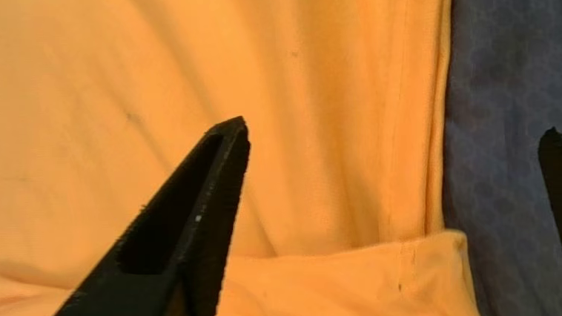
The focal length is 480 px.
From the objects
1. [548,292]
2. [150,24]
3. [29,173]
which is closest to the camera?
[548,292]

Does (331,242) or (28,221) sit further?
(28,221)

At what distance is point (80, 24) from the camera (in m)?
0.25

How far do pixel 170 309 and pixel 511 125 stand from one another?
12.6 centimetres

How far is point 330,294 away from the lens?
0.17m

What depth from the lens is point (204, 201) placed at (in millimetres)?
93

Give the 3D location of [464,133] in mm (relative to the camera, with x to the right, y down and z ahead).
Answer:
(63, -8, 158)

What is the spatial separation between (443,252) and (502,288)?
3.2 centimetres

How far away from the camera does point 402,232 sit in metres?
0.17

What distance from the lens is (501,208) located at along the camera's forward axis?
0.15 metres

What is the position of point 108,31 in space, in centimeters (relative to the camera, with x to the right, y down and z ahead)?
(-8.1, -6.1, 24.4)

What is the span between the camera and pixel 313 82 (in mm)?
180

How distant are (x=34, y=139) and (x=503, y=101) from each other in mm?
254

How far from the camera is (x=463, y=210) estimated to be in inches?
6.26

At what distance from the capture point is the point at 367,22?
173 millimetres

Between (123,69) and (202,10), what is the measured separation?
0.193ft

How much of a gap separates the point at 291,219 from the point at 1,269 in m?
0.24

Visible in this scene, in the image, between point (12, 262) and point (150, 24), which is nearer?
point (150, 24)

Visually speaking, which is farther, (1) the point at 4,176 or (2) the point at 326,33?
(1) the point at 4,176

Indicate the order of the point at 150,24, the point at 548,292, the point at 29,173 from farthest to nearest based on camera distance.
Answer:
the point at 29,173
the point at 150,24
the point at 548,292

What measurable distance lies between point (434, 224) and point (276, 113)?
0.07 m

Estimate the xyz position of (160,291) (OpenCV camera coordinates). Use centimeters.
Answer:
(-1.7, 2.0, 7.5)

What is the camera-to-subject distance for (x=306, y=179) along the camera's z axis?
18.6 cm
